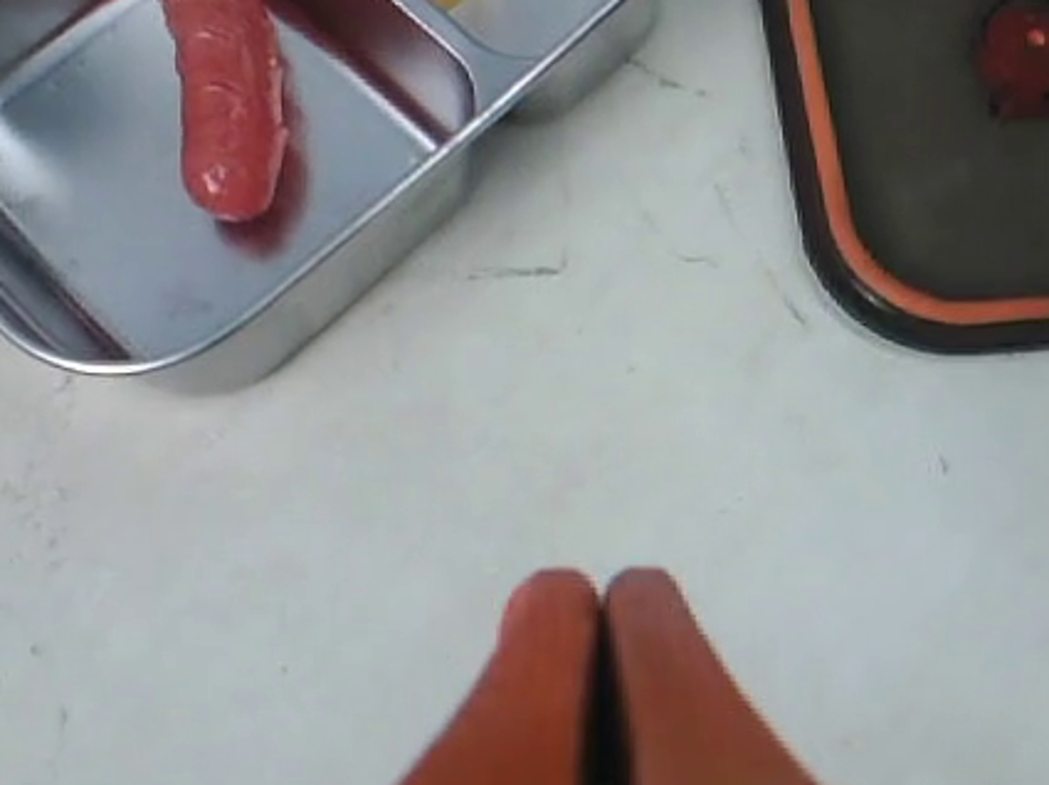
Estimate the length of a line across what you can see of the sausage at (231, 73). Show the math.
Real size ≈ 2.8 cm
Edges: (181, 81), (281, 67)
Apparent size = √((281 - 181)² + (81 - 67)²) = 101 px
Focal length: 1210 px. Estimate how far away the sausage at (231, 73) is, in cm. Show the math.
Depth = focal length × real size / apparent size = 1210 × 2.8 / 101 = 33.5 cm
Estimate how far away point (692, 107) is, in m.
0.37
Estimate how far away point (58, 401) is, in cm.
33.2
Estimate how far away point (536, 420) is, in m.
0.33
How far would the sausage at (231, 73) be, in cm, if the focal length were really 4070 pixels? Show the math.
Depth = focal length × real size / apparent size = 4070 × 2.8 / 101 = 112.8 cm
